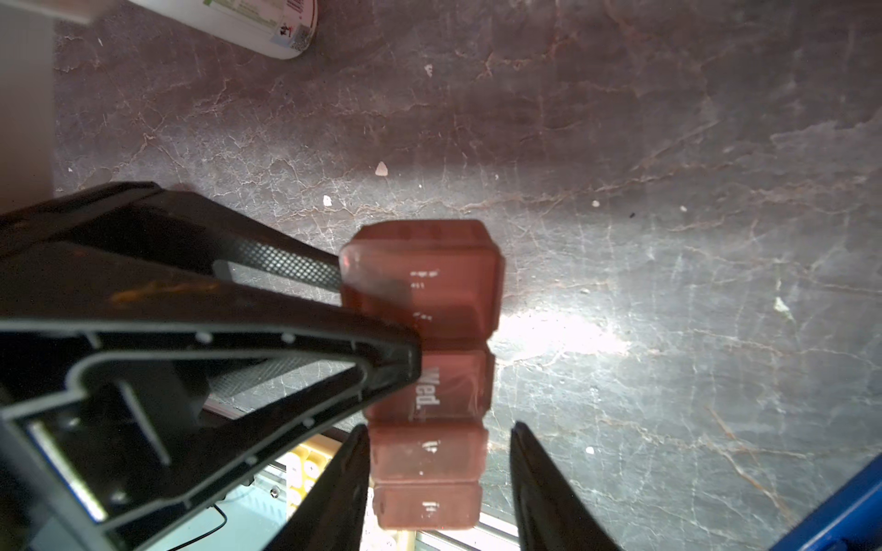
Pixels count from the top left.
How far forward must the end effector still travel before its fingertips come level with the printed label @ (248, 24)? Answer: 13.2 cm ahead.
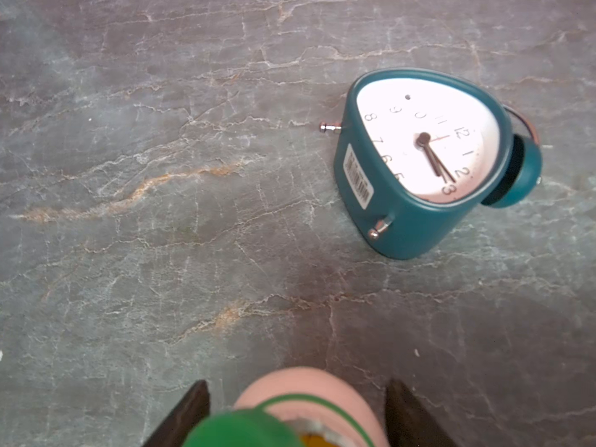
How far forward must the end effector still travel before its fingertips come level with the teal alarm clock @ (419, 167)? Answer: 8.1 cm ahead.
